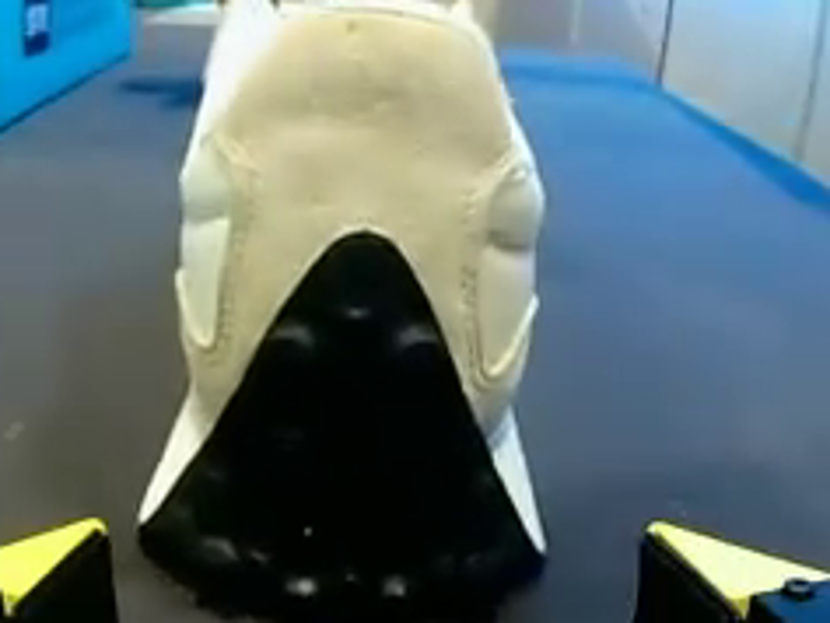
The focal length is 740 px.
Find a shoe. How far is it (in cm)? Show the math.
Pixel: (337, 484)
Edges: (181, 299), (531, 325)
Size in pixels = sqrt((531 - 181)^2 + (325 - 299)^2) = 351 px
Physical size ≈ 6.6 cm
Distance = focal length * physical size / size in pixels = 740 * 6.6 / 351 = 13.9 cm
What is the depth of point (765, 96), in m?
2.13
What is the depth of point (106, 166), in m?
0.41
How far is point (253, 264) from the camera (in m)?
0.12
